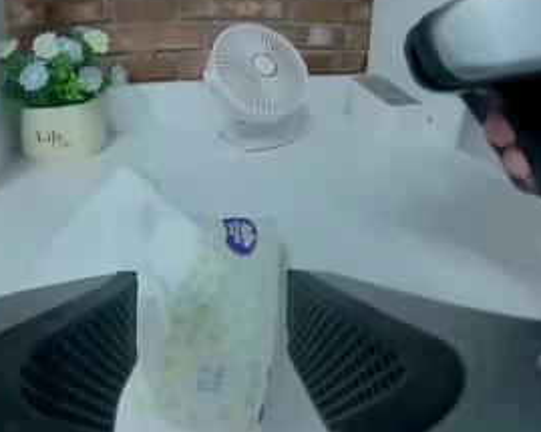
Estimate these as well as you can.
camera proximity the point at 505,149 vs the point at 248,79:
The point at 505,149
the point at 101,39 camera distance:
309 millimetres
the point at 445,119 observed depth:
496 millimetres
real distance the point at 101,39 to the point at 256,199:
292 millimetres
